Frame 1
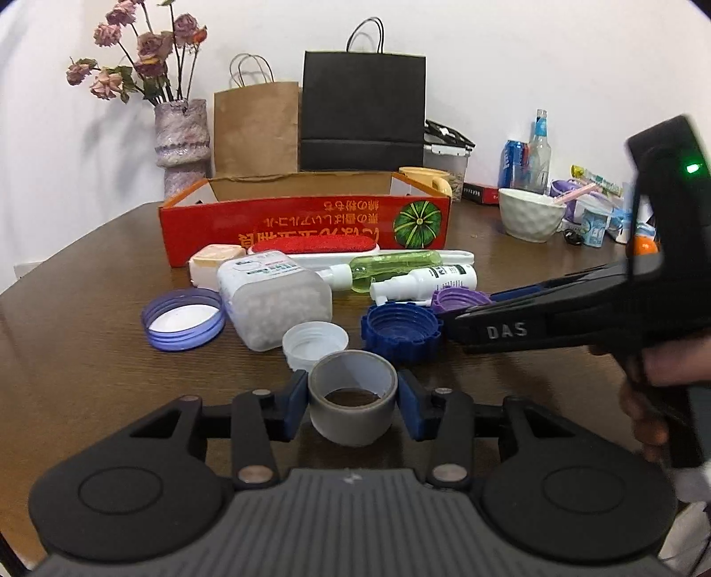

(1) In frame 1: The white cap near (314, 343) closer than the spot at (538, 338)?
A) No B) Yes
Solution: A
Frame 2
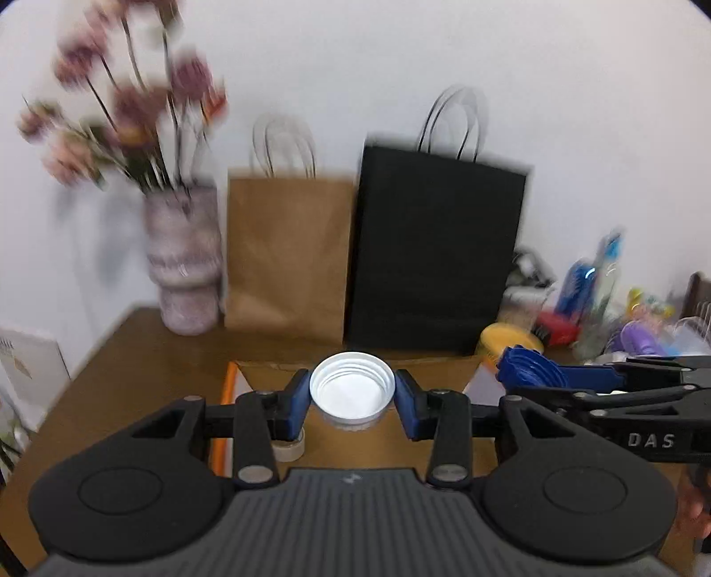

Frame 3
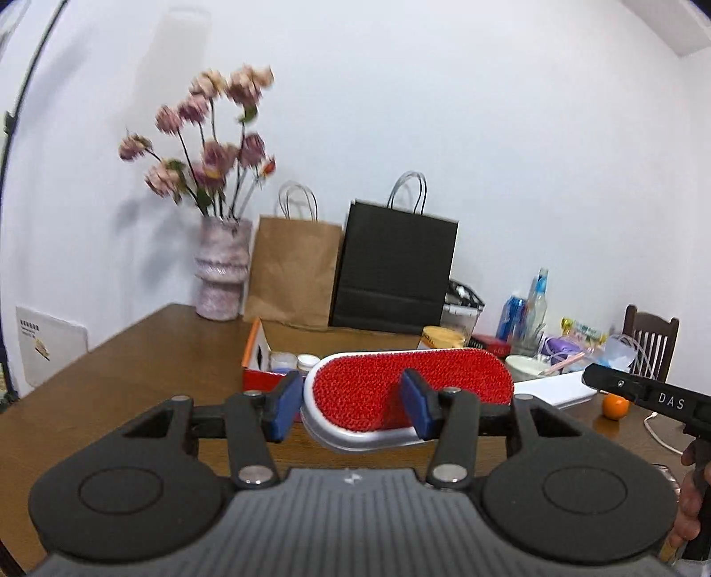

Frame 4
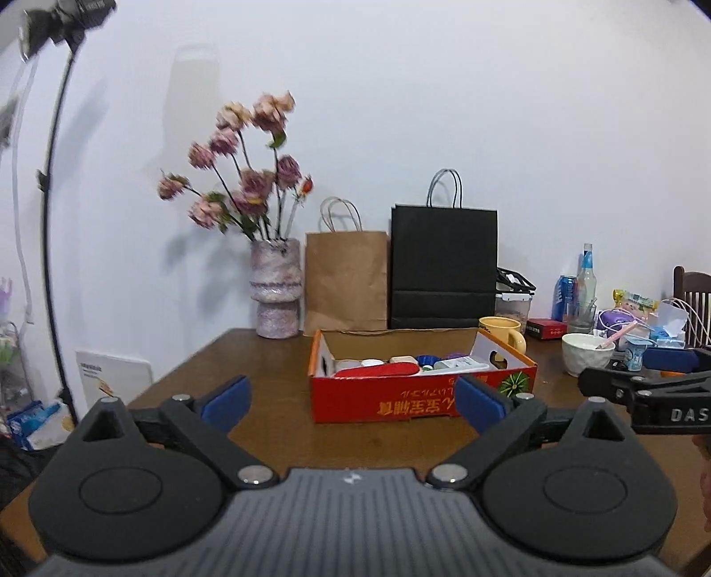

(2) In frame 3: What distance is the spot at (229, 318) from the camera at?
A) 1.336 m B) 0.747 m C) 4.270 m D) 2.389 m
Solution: B
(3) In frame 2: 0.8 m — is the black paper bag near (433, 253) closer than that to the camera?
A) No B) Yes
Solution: B
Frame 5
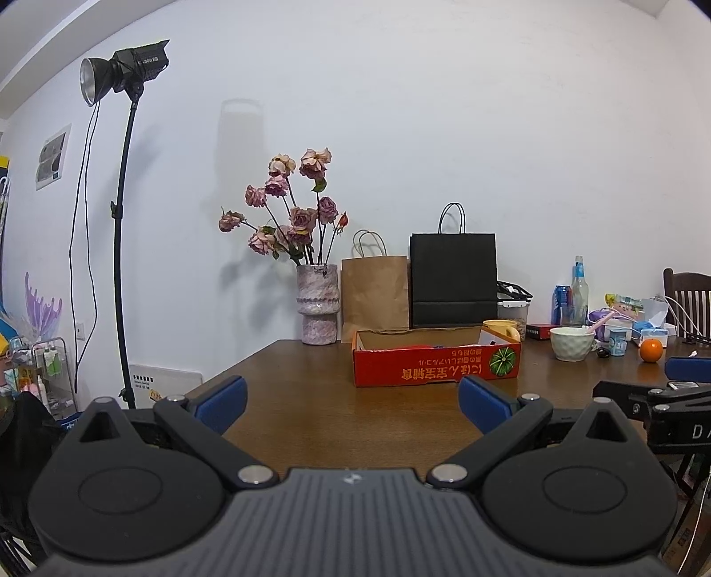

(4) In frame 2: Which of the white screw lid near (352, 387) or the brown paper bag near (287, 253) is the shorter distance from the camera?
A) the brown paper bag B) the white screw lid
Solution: B
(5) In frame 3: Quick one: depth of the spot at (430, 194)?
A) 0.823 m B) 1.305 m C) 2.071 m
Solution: A
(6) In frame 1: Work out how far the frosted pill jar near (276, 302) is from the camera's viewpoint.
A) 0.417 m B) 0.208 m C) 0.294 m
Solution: B
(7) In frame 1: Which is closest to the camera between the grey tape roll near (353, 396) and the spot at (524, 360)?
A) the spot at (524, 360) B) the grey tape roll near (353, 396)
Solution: B
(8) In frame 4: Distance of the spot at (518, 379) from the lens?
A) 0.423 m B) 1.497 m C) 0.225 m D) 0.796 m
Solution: A
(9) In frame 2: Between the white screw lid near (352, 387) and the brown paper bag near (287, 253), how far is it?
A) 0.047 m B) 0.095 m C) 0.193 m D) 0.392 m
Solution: D
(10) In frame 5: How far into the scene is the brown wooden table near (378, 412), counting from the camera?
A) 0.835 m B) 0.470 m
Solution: B
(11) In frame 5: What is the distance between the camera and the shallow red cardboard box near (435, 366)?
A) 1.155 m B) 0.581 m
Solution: B
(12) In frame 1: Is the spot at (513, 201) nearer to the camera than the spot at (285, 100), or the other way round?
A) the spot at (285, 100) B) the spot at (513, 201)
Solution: B
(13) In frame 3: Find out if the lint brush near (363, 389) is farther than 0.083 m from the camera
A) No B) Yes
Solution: B
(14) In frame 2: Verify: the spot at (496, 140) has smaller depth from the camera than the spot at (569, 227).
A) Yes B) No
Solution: A
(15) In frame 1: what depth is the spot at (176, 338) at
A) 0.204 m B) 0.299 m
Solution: A
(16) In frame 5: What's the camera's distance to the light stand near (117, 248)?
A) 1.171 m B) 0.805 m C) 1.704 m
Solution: B
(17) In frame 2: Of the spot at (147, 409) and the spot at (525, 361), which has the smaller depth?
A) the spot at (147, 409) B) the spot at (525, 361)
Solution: B
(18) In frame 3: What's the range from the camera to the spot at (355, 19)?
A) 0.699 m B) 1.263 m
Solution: A
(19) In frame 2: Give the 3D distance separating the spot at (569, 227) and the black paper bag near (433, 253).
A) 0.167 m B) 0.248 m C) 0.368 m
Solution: C
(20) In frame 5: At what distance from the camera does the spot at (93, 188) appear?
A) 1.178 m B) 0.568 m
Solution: A
